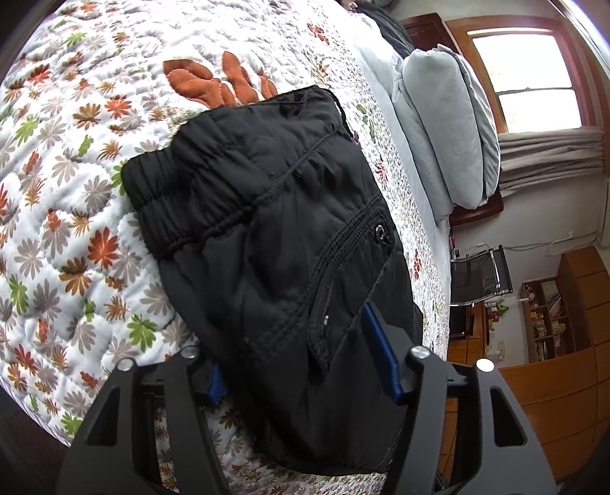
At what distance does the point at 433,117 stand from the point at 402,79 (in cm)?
23.4

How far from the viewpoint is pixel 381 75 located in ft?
2.425

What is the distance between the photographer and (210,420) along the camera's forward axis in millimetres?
92

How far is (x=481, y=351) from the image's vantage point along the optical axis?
60.01 inches

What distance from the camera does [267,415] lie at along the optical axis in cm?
8.1

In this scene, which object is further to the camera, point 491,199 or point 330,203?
point 491,199

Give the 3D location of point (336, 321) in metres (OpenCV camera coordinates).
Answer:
(0.015, 0.037, 0.119)

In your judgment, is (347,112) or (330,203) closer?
(330,203)

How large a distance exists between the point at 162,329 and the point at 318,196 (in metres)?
0.098

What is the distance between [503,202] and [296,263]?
2490mm

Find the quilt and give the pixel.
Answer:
(76, 213)

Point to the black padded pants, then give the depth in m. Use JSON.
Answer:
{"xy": [275, 244], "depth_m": 0.077}

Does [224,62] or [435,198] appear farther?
[435,198]

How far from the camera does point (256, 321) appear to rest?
7.2 cm

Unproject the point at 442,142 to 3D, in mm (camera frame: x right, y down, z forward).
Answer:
(565, -450, 779)

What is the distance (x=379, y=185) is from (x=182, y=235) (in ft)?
1.390

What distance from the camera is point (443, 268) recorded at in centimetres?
100.2

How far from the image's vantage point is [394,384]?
0.066 m

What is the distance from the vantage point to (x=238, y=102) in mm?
135
